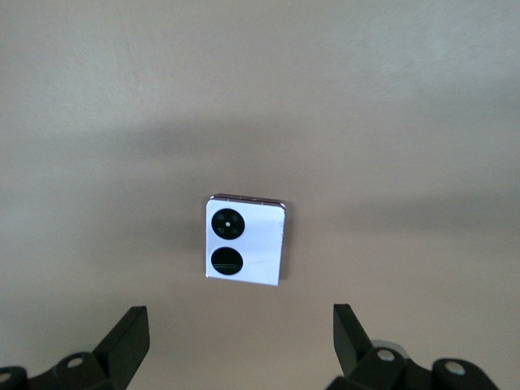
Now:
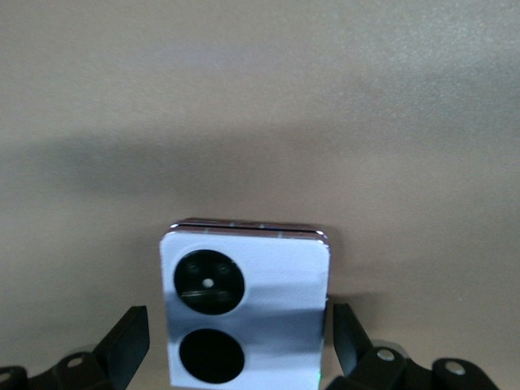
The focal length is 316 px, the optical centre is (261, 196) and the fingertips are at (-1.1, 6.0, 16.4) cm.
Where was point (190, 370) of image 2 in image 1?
[216, 268]
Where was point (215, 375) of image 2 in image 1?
[228, 271]
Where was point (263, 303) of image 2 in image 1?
[252, 235]
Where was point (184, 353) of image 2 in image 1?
[213, 258]
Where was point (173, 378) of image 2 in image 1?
[207, 272]
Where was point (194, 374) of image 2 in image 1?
[217, 270]
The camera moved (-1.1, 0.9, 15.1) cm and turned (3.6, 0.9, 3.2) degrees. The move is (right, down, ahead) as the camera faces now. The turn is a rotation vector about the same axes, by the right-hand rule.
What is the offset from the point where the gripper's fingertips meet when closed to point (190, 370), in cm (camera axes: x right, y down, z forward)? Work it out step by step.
Same point in image 1: (216, 268)
Lens distortion: small
With the camera's turn undone = (216, 268) rotated by (-3.6, -0.9, -3.2) degrees = (215, 292)
Disparity in y = 292 - 370 = -78 px
Pixels from centre = 292 - 196 = 96 px
Depth = (focal length · move down - pixels from centre · move ahead) / disparity = (316 · 0.9 - 96 · 15.1) / (-78) = (284.4 - 1449.6) / (-78) = -1165.2 / (-78) = 14.9 cm
Right of the camera = (x - centre x) · depth / focal length = (190 - 261) · 14.9 / 316 = -3.3 cm
Down from the camera = (y - centre y) · depth / focal length = (370 - 196) · 14.9 / 316 = 8.2 cm
From the fingertips = (right, down, depth) - fingertips = (-3.3, 8.2, 14.9) - (-1.1, 6.0, 16.4) = (-2.2, 2.2, -1.5) cm
Between the fingers? no
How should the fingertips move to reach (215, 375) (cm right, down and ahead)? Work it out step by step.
Same point in image 1: (228, 271)
Lens distortion: small
With the camera's turn undone = (228, 271) rotated by (-3.6, -0.9, -3.2) degrees = (227, 294)
Disparity in y = 294 - 375 = -81 px
Pixels from centre = 294 - 196 = 98 px
Depth = (focal length · move down - pixels from centre · move ahead) / disparity = (316 · 0.9 - 98 · 15.1) / (-81) = (284.4 - 1479.8) / (-81) = -1195.4 / (-81) = 14.8 cm
Right of the camera = (x - centre x) · depth / focal length = (215 - 261) · 14.8 / 316 = -2.2 cm
Down from the camera = (y - centre y) · depth / focal length = (375 - 196) · 14.8 / 316 = 8.4 cm
From the fingertips = (right, down, depth) - fingertips = (-2.2, 8.4, 14.8) - (-1.1, 6.0, 16.4) = (-1.1, 2.4, -1.6) cm
Between the fingers? no
